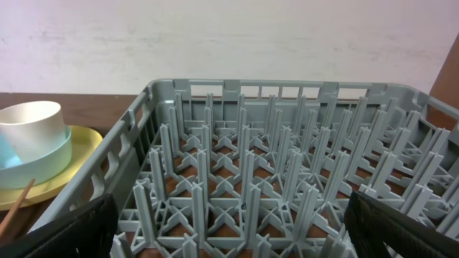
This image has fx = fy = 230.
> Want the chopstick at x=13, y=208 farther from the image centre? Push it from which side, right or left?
right
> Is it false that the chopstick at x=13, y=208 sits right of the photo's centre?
yes
